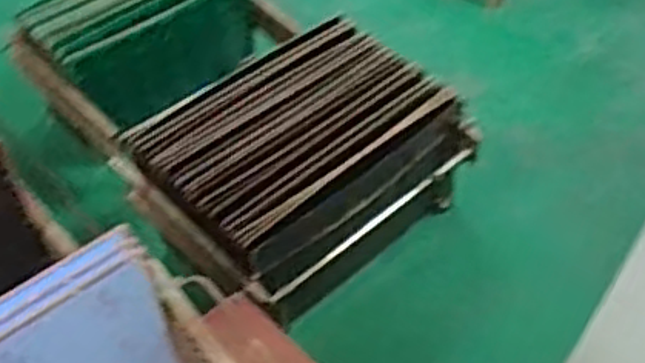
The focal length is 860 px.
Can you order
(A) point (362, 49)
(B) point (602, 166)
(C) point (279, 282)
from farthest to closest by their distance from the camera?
(B) point (602, 166), (A) point (362, 49), (C) point (279, 282)

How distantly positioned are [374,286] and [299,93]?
41.4 centimetres

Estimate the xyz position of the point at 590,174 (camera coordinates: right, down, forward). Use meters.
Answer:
(0.601, -0.016, 1.883)

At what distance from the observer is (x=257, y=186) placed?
1.493 m

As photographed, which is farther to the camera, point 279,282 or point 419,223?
point 419,223

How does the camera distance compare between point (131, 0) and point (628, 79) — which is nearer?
point (131, 0)

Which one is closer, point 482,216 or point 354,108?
point 354,108

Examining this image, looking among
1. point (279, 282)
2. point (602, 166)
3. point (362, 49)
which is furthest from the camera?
point (602, 166)

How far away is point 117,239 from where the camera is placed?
28.75 inches

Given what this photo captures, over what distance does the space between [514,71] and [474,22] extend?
7.43 inches

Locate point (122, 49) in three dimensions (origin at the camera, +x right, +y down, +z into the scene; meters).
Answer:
(-0.400, -0.266, 1.776)

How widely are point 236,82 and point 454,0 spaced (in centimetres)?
92.2

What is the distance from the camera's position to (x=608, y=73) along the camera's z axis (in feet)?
6.938

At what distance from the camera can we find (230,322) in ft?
3.181

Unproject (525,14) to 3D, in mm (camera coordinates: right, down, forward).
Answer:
(554, -455, 2301)

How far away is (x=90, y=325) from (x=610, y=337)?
0.705 meters

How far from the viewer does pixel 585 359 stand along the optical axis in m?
1.168

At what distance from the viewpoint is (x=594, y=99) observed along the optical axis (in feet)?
6.817

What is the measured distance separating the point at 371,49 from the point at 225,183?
429mm

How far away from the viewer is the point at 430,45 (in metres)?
2.252

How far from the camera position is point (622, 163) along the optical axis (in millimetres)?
1884

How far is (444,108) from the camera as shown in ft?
5.281

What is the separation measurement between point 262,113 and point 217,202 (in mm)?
209
